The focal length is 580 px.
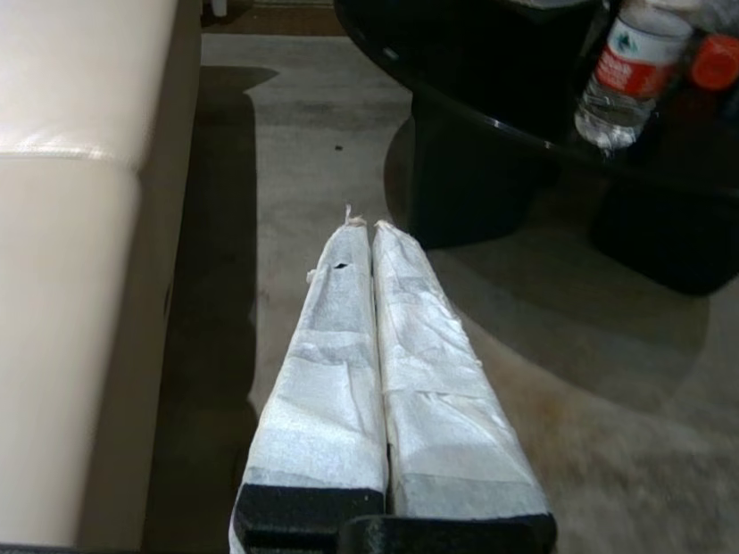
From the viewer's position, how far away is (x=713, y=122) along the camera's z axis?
0.694 meters

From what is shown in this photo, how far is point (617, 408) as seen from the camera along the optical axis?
3.053 feet

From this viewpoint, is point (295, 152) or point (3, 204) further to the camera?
point (295, 152)

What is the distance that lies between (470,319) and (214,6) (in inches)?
51.25

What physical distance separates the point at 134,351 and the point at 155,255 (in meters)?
0.143

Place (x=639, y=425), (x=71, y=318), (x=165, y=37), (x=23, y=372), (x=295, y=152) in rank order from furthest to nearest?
(x=295, y=152) > (x=639, y=425) > (x=165, y=37) > (x=71, y=318) > (x=23, y=372)

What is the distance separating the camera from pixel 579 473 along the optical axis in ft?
2.774

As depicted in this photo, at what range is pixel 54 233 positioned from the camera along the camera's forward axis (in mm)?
444

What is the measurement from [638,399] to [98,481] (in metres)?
0.838

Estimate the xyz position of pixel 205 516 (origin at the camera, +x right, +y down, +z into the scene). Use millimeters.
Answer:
(-212, 309, 727)

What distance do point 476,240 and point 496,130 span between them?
0.524 meters

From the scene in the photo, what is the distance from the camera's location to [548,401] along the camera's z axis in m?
0.921

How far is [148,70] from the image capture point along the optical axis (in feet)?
2.138

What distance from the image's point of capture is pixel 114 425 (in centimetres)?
40.8

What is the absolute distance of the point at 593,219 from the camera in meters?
1.164

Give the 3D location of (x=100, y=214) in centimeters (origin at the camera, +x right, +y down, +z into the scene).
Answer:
(-23.0, -5.3, 47.2)

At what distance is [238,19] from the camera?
174.6 centimetres

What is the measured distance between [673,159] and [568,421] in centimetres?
43.9

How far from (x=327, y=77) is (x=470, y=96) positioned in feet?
3.194

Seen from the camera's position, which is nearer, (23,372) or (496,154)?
(23,372)

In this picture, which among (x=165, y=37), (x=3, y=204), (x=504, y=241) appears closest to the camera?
(x=3, y=204)

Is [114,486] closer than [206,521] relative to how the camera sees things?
Yes

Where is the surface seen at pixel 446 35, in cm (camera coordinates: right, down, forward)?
(10.3, -32.8, 79.1)
